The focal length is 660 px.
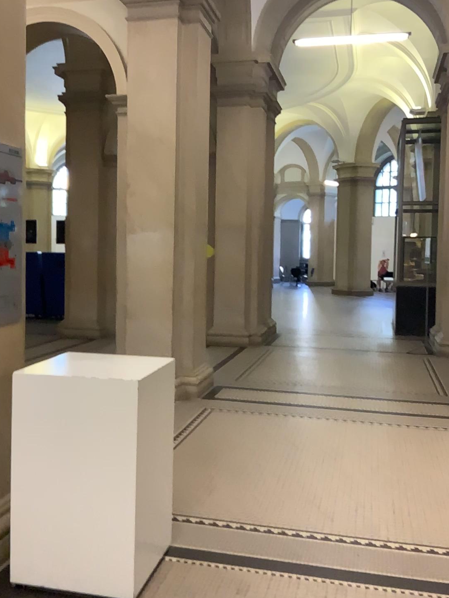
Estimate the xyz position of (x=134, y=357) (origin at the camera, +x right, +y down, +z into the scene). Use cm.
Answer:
(-42, 27, 305)

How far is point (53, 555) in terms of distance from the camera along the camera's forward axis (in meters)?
3.02

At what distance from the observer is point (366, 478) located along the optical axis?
15.1 feet

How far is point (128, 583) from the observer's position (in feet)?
9.73

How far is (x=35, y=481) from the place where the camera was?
3.02m

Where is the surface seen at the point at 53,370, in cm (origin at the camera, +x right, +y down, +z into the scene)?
(-77, 32, 297)

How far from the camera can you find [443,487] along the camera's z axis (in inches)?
176

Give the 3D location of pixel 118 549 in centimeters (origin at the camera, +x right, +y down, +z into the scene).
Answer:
(-46, 110, 294)

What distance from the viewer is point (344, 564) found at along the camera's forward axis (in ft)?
11.1

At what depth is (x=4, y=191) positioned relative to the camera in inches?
124

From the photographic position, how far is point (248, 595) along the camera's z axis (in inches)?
121

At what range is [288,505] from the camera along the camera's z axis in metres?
4.11

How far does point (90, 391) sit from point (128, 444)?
280mm
